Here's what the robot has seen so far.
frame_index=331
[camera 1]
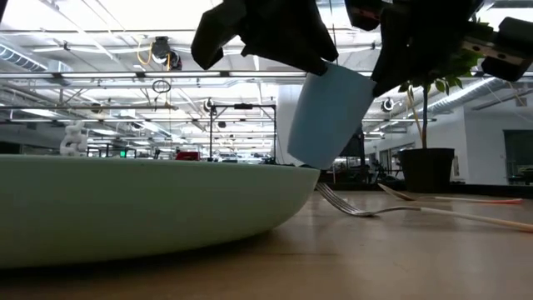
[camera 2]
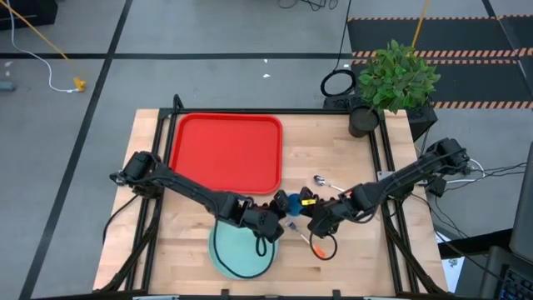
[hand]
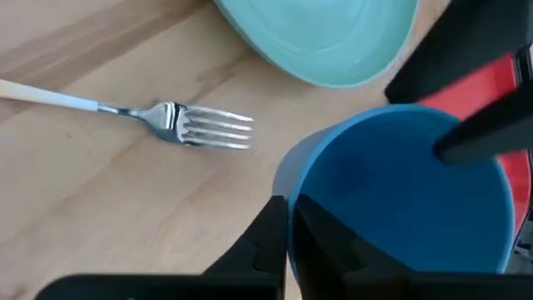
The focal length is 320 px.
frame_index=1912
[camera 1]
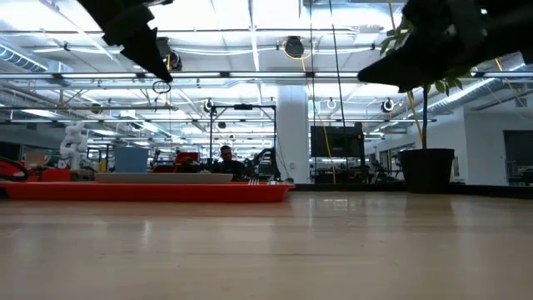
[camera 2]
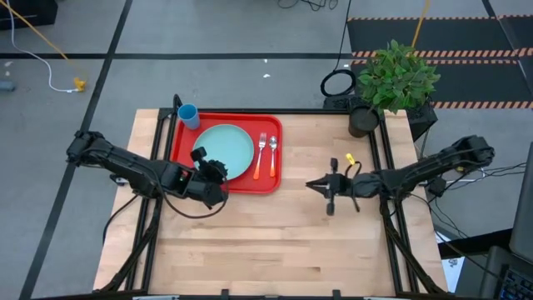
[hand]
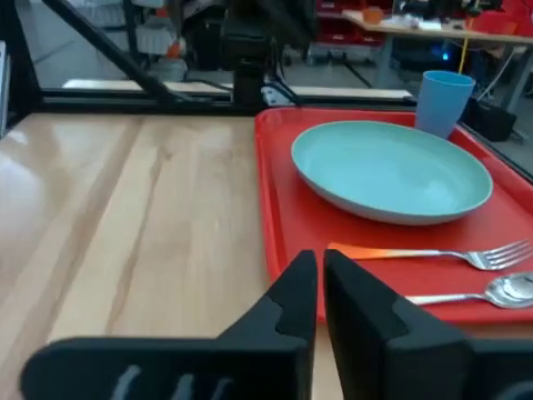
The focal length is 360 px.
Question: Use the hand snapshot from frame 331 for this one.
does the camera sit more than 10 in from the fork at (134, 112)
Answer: No

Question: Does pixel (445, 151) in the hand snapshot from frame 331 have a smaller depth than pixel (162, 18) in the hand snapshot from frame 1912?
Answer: Yes

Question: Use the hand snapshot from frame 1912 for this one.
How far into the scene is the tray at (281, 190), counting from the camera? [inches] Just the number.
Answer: 17.1

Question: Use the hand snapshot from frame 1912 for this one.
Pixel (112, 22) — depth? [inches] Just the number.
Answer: 101.8

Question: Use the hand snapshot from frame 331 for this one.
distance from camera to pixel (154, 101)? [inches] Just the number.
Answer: 7.4

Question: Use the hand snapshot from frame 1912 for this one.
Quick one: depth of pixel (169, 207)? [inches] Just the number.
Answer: 15.7

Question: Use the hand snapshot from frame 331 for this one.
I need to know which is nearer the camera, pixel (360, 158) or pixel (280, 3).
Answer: pixel (360, 158)

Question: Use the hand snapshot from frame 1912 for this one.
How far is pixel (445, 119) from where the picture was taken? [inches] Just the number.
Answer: 21.5

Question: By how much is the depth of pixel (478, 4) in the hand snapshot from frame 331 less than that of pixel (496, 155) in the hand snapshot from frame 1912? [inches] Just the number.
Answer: 16.1

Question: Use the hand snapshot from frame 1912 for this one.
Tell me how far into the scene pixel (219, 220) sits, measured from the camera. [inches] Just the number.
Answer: 15.0

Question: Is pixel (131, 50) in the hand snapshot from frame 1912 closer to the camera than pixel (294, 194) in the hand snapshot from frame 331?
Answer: No

